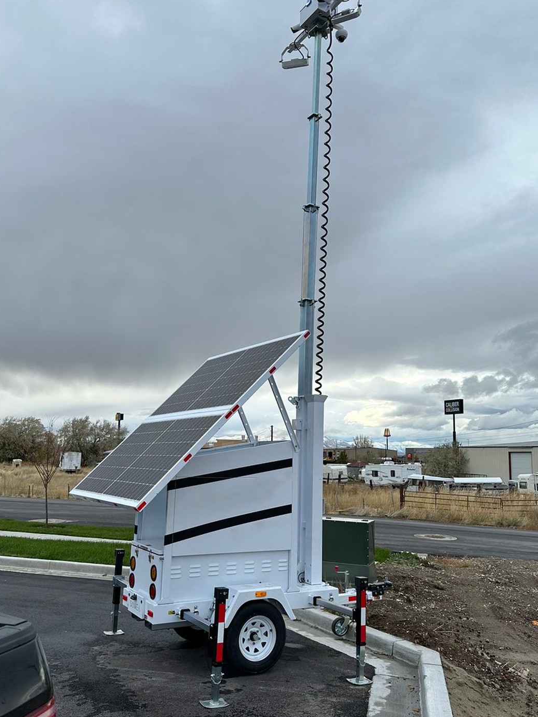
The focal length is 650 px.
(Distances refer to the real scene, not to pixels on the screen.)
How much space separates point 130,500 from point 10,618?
3.95 meters

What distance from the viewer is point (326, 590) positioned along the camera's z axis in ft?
24.0

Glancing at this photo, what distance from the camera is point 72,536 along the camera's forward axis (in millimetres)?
18019

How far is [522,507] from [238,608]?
110ft

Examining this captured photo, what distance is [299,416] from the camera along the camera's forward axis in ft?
25.5

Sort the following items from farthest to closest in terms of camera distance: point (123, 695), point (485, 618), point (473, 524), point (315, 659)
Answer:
point (473, 524)
point (485, 618)
point (315, 659)
point (123, 695)

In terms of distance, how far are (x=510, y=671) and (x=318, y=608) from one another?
266 cm

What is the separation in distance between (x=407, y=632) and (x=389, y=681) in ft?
6.06

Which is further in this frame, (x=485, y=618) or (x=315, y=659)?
(x=485, y=618)

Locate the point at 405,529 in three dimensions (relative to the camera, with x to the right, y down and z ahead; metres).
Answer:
(5.46, 6.89, 26.09)

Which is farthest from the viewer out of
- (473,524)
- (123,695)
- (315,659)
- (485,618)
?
(473,524)

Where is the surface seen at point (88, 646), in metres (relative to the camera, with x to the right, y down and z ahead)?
(-2.16, 3.45, 7.70)

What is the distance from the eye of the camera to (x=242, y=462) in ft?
23.0

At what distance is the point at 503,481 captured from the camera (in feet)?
258

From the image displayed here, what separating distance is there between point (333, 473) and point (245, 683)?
195 feet

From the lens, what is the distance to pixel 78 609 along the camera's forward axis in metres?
9.52

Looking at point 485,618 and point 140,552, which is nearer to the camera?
point 140,552

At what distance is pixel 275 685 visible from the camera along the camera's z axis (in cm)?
652

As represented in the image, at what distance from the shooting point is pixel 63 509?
3046 centimetres

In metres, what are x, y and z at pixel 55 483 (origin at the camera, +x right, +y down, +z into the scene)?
(-17.61, 10.37, 53.17)

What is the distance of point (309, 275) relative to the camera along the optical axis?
8258 millimetres

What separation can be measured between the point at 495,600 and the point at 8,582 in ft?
27.8

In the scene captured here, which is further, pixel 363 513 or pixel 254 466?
pixel 363 513
